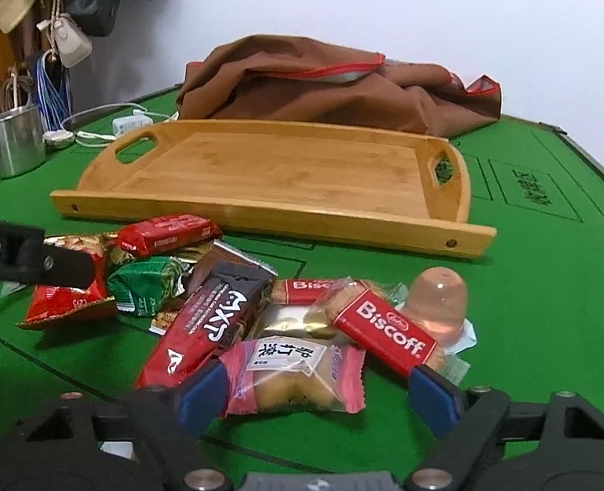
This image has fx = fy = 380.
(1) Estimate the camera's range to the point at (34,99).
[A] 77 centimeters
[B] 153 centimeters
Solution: [A]
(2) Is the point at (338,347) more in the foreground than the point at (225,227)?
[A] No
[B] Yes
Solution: [B]
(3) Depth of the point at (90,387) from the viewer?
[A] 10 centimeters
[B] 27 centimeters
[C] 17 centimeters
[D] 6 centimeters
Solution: [C]
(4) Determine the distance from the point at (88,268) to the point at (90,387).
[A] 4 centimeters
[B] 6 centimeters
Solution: [B]
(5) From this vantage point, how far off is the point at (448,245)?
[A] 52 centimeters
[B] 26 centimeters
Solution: [B]
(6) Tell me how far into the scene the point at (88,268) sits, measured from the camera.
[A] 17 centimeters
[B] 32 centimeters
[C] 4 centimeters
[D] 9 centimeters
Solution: [A]
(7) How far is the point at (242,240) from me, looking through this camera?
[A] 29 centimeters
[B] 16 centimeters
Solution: [A]
